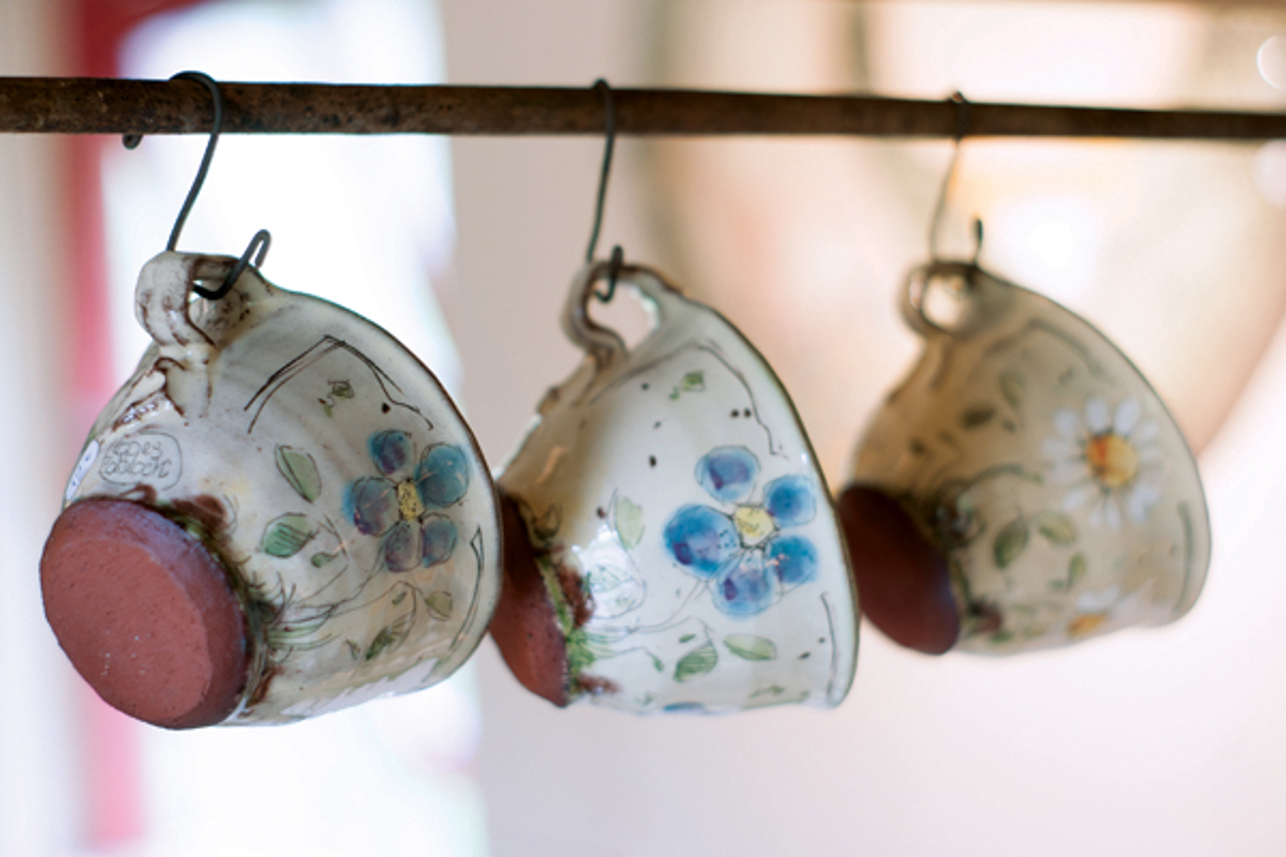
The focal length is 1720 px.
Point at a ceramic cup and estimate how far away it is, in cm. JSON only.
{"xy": [268, 515], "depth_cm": 32.6}
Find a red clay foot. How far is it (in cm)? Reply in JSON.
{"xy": [144, 613], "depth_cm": 32.3}
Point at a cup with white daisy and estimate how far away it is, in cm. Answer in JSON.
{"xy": [1021, 480], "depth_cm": 42.2}
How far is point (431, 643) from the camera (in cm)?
35.7
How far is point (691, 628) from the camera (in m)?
0.373
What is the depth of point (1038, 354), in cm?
42.6
